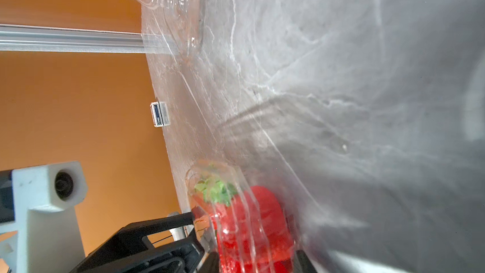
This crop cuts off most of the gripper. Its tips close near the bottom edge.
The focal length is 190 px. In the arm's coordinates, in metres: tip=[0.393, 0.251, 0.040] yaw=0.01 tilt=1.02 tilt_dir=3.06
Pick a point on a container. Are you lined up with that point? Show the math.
Container: pixel (249, 240)
Going straight down, the gripper lands at: (299, 238)
Error right in the image ≈ -0.013 m
Error up in the image ≈ 0.001 m
Image right, in the arm's axes = (cos(yaw), sin(yaw)) = (cos(0.01), sin(0.01)) = (1.000, 0.010)
Image up, in the arm's axes = (-sin(yaw), cos(yaw)) = (-0.010, 1.000)
Move = error right × image right + error up × image up = -0.013 × (1.000, 0.010) + 0.001 × (-0.010, 1.000) = (-0.013, 0.001) m
New position = tip + move = (0.393, 0.251) + (-0.013, 0.001) = (0.380, 0.252) m
Length of the move = √((-0.013)² + 0.001²) = 0.013 m
Lined up (within 0.02 m)? 0.013 < 0.02, so yes
